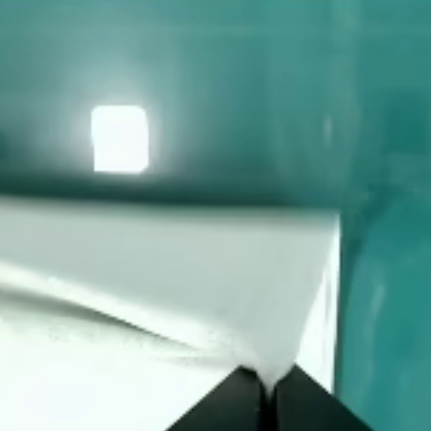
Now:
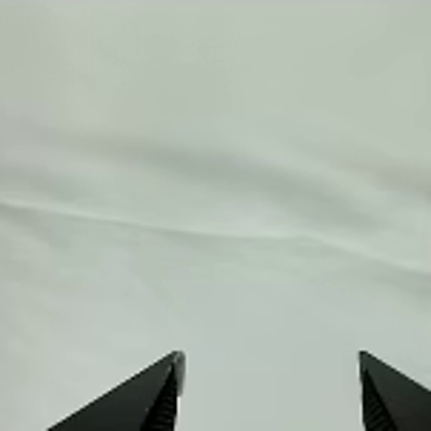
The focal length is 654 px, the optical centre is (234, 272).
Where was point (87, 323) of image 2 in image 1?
out of view
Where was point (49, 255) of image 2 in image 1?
out of view
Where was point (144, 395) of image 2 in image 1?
on the gripper
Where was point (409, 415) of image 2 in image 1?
on the gripper
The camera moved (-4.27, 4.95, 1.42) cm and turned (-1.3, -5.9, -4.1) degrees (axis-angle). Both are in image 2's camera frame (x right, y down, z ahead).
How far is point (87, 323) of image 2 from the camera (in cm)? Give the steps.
In image 1: out of view, so can't triangulate
Estimated depth ~ 37.7 cm
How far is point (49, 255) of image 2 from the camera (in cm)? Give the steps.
In image 1: out of view, so can't triangulate
Estimated depth ~ 37.6 cm
